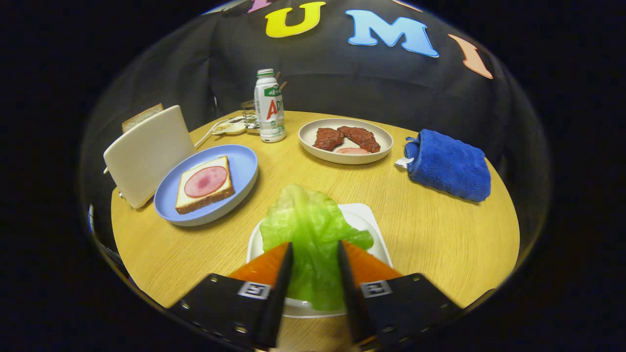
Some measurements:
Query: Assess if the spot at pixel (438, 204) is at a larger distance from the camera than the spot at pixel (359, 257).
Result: yes
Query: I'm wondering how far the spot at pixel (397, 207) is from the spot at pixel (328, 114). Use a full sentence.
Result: The distance of the spot at pixel (328, 114) from the spot at pixel (397, 207) is about 0.533 metres.
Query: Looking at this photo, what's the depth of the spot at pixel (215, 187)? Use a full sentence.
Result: In camera coordinates, the spot at pixel (215, 187) has a depth of 0.236 metres.
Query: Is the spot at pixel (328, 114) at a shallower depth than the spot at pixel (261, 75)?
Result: no
